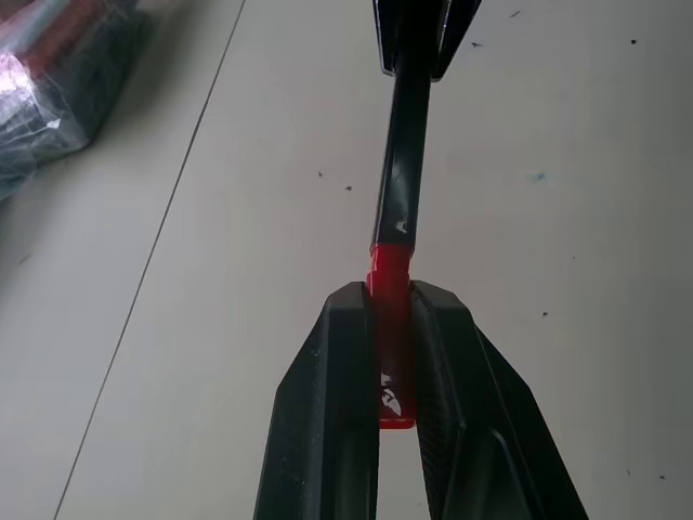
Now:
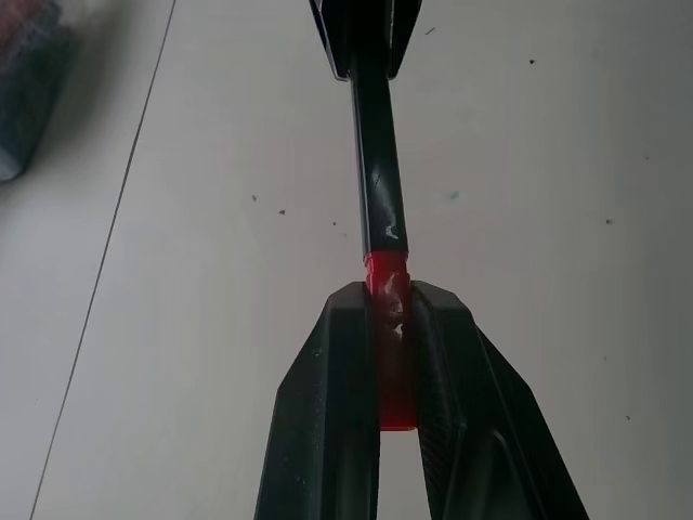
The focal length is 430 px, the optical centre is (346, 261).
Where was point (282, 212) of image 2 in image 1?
[348, 189]
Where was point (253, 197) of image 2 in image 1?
[319, 173]
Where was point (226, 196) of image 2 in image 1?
[290, 171]
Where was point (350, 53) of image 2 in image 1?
moved
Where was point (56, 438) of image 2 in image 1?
[103, 397]
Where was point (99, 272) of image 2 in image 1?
[156, 239]
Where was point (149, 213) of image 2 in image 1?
[211, 185]
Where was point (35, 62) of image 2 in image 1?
[112, 41]
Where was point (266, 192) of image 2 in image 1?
[332, 168]
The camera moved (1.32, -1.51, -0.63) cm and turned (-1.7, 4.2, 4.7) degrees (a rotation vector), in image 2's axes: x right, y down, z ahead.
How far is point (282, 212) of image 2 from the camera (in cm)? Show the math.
In image 1: (348, 189)
Lens distortion: small
Corrected for the turn = (348, 189) rotated by (1.7, -4.2, -4.7) degrees = (310, 177)
Parallax in y = 177 − 212 = -35 px
Pixels from centre = 177 − 261 = -84 px
Depth = (focal length × move down − pixels from centre × move ahead) / parallax = (430 × (-1.51) − (-84) × (-0.63)) / (-35) = (-649.3 − 52.92) / (-35) = -702.22 / (-35) = 20.1 cm
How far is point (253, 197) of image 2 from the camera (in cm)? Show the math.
In image 1: (319, 173)
Lens distortion: small
Corrected for the turn = (319, 173) rotated by (1.7, -4.2, -4.7) degrees = (279, 163)
Parallax in y = 163 − 197 = -34 px
Pixels from centre = 163 − 261 = -98 px
Depth = (focal length × move down − pixels from centre × move ahead) / parallax = (430 × (-1.51) − (-98) × (-0.63)) / (-34) = (-649.3 − 61.74) / (-34) = -711.04 / (-34) = 20.9 cm
